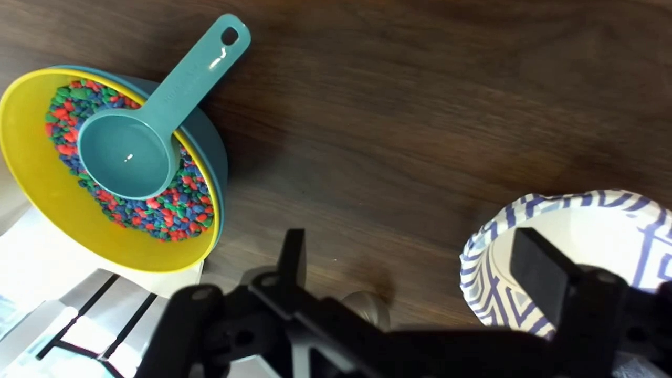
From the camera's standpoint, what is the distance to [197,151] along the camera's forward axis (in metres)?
0.25

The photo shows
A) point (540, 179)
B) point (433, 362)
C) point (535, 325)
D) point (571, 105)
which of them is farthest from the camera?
point (535, 325)

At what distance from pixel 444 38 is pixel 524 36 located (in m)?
0.05

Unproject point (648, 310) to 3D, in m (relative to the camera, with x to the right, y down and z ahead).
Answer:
(0.090, 0.035, 0.112)

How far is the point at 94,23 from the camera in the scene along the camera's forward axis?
0.981ft

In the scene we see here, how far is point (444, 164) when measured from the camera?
0.959ft

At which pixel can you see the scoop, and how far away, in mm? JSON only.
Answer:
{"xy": [178, 94], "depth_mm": 232}

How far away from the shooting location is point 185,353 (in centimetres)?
8.4

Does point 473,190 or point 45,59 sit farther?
point 45,59

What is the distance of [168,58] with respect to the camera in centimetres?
29.9

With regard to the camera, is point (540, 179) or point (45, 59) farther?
point (45, 59)

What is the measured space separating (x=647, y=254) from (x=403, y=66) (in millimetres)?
217

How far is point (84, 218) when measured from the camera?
337 mm

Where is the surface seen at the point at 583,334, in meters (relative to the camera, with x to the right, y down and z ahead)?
(0.053, 0.031, 0.083)

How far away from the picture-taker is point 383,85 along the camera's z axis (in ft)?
0.89

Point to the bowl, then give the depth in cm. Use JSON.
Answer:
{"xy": [213, 144], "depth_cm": 29.3}

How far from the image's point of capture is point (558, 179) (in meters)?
0.28

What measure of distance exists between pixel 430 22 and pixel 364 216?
0.16 m

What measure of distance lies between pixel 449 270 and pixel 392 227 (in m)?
0.07
